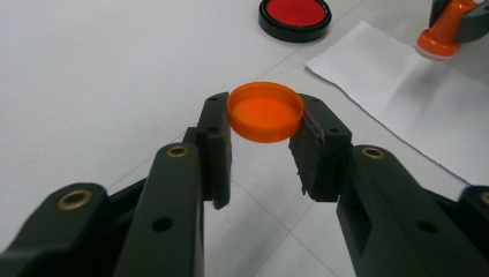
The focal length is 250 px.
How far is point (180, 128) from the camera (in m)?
0.173
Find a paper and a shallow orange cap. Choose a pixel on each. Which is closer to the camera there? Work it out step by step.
Paper: at (414, 98), depth ≈ 19.7 cm
Shallow orange cap: at (265, 112), depth ≈ 10.3 cm
Depths: 10.3 < 19.7
Answer: shallow orange cap
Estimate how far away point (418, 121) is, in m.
0.184
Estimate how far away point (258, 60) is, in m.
0.215
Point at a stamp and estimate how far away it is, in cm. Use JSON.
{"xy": [444, 36], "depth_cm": 16.3}
